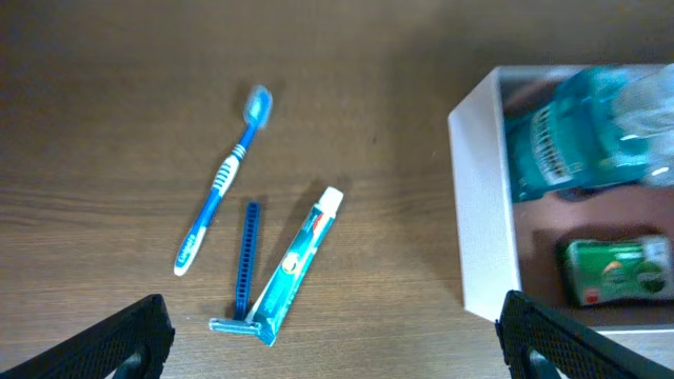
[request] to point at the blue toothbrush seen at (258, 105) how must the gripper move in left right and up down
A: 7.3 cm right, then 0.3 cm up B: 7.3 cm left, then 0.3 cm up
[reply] B
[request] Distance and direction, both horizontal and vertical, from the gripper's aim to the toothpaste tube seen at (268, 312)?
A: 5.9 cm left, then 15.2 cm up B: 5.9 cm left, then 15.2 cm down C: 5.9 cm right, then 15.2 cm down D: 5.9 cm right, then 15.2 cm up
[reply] B
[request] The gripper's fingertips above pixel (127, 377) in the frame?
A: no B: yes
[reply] B
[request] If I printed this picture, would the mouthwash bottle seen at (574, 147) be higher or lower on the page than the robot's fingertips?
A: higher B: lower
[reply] A
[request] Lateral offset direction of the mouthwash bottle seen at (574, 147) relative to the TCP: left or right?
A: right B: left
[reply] A
